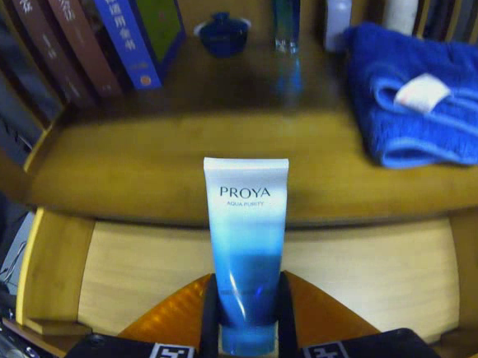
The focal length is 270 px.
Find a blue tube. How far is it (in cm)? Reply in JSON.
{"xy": [245, 180], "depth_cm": 11.8}
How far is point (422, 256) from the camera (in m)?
0.259
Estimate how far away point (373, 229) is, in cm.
29.1
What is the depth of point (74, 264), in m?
0.272
